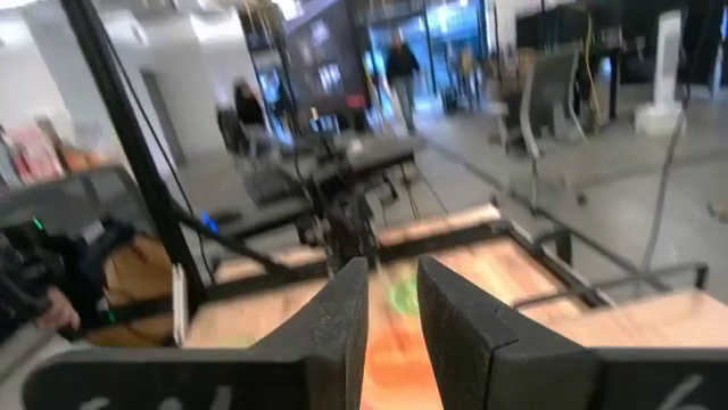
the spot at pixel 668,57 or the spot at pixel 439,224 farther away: the spot at pixel 668,57
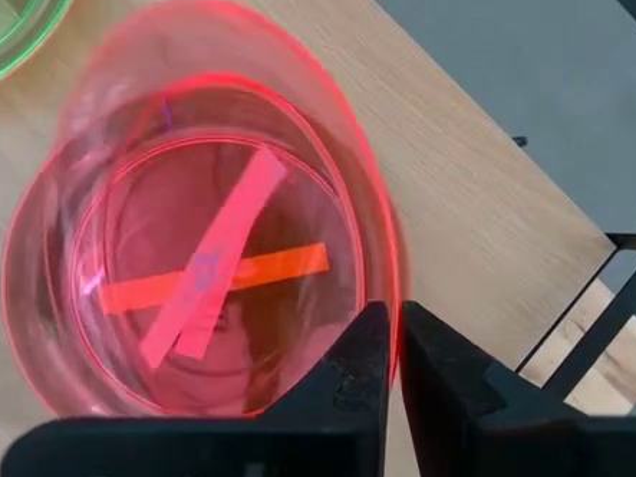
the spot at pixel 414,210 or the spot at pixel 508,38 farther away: the spot at pixel 508,38
